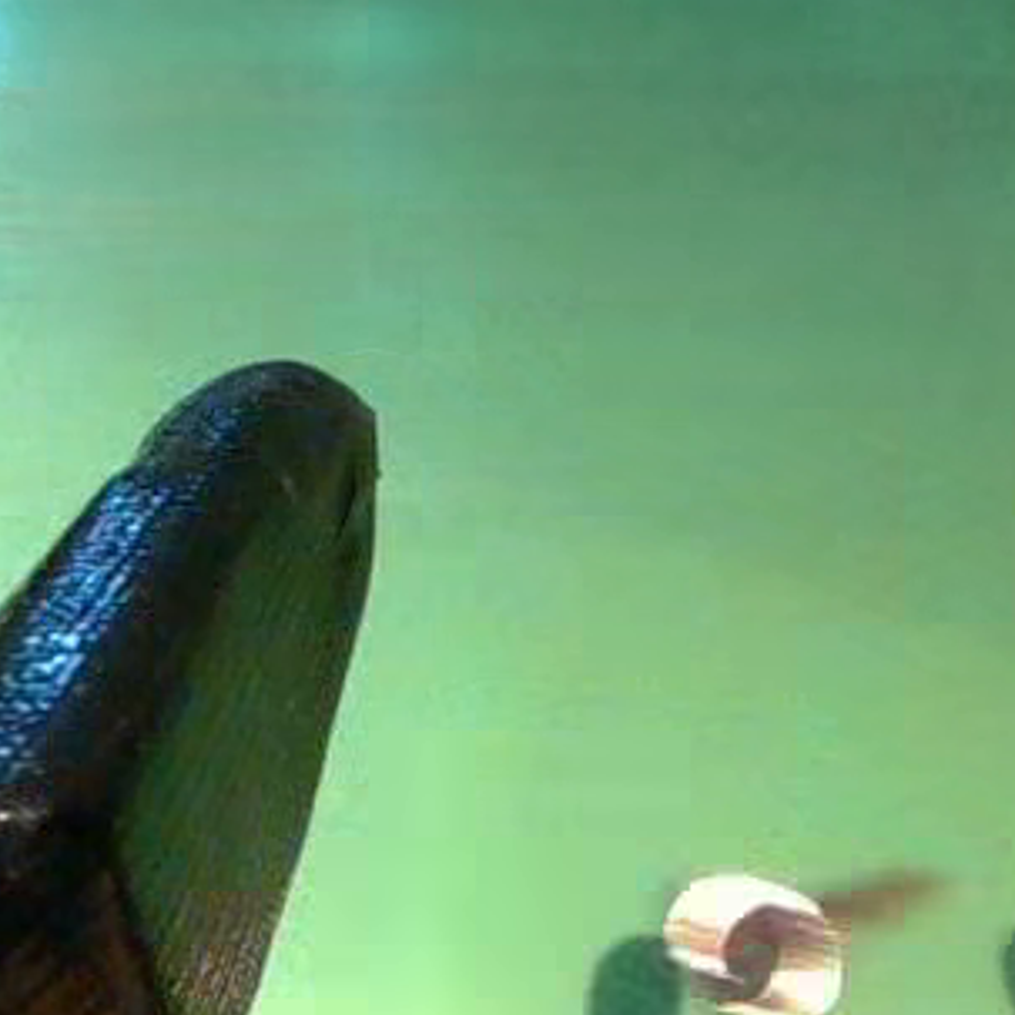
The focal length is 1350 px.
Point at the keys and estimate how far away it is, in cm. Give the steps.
Location: (752, 942)
Edge pixels: (671, 951), (839, 951)
Span in the image = 839 − 671 = 168 px
Real span ≈ 3.0 cm
Distance from the camera = focal length × real span / span in the image = 1350 × 3.0 / 168 = 24.1 cm
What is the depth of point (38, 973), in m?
0.057
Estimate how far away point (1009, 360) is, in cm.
36.4
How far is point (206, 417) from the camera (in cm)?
8.5
